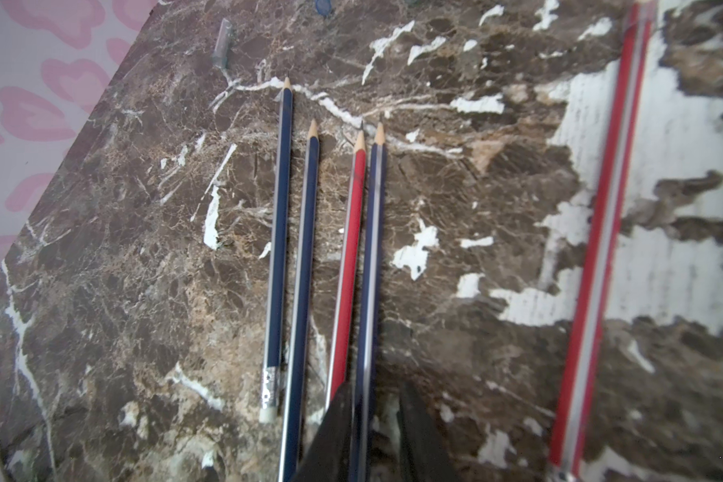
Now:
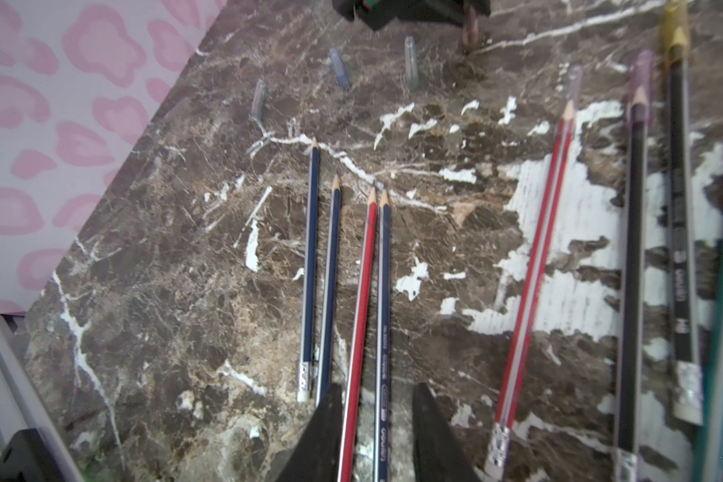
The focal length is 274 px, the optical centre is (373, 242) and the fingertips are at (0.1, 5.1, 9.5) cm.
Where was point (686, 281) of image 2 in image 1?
out of view
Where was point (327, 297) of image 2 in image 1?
[300, 277]
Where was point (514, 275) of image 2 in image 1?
[568, 238]
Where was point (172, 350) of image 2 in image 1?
[117, 350]
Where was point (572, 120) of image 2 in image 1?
[652, 3]
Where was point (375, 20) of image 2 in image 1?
out of view
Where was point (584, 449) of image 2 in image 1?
out of view
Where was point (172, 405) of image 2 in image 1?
[114, 420]
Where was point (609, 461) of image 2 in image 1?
out of view
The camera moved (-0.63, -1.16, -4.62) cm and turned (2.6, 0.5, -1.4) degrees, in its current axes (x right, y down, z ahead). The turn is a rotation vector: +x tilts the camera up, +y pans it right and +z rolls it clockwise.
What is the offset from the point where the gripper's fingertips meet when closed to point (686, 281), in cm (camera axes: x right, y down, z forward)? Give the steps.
In image 1: out of view, so can't triangulate
Depth by eye ~ 11.1 cm
Right of the camera = (x - centre x) * depth / focal length = (686 - 373) * 11.1 / 274 = 12.7 cm
Down from the camera = (y - centre y) * depth / focal length = (281 - 242) * 11.1 / 274 = 1.6 cm
From the fingertips = (right, down, depth) - fingertips = (12.7, 1.6, 11.1) - (0.1, 5.1, 9.5) = (12.6, -3.5, 1.6) cm
Is that point where the fingertips would close? no
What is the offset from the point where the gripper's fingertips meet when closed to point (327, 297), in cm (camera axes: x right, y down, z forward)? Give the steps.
In image 1: (300, 277)
Lens distortion: small
Corrected for the turn = (300, 277) rotated by (-2.6, -0.5, 1.4) degrees = (296, 288)
Shift in x = 296 - 327 = -31 px
Pixels from centre = 296 - 373 = -77 px
Depth = (focal length * move right - pixels from centre * move ahead) / shift = (274 * (-0.63) - (-77) * (-4.62)) / (-31) = (-172.62 - 355.74) / (-31) = -528.36 / (-31) = 17.0 cm
Right of the camera ~ -2.9 cm
Down from the camera ~ 3.2 cm
From the fingertips = (right, down, depth) - fingertips = (-2.9, 3.2, 17.0) - (0.1, 5.1, 9.5) = (-3.0, -1.9, 7.5) cm
Is that point where the fingertips would close? no
